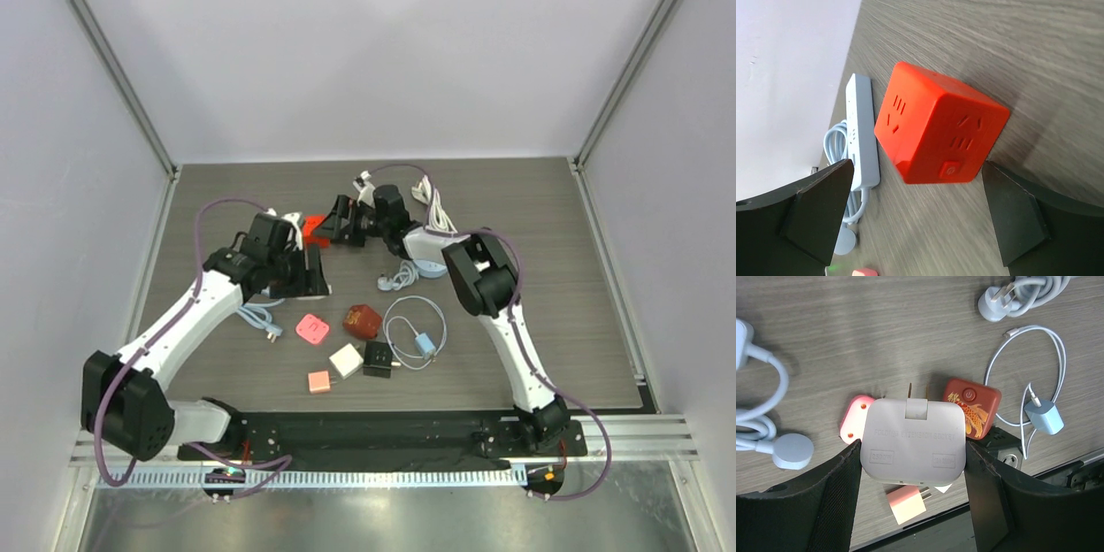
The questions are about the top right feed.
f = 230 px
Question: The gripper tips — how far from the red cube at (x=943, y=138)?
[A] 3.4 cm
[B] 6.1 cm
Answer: A

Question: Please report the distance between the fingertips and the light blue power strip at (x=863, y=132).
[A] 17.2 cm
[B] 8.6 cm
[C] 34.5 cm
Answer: A

